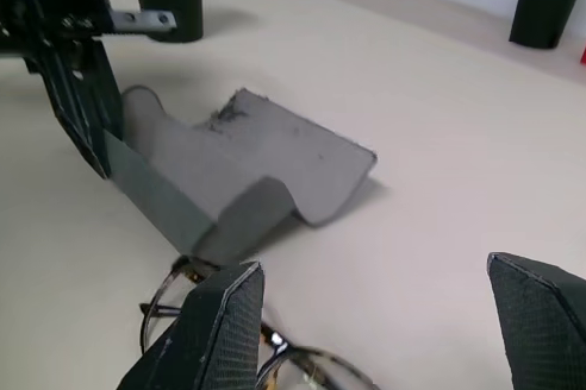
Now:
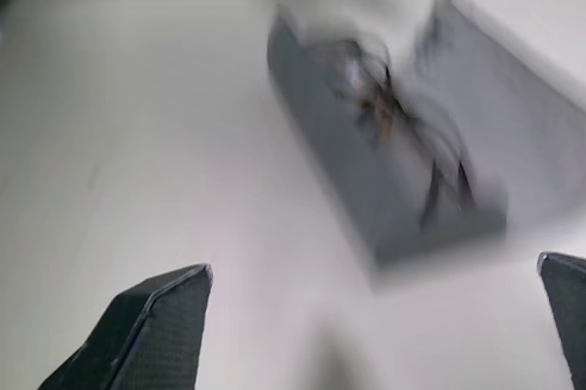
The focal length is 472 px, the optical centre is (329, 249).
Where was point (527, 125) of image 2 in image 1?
[319, 161]
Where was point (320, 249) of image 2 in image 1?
hidden
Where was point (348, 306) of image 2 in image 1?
hidden
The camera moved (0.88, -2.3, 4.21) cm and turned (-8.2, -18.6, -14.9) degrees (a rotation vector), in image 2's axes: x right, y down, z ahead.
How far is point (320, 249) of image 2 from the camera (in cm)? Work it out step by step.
Match in image 1: hidden, so can't triangulate
Depth: about 18.6 cm
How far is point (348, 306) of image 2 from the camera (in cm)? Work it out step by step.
Match in image 1: hidden, so can't triangulate
Depth: about 16.8 cm
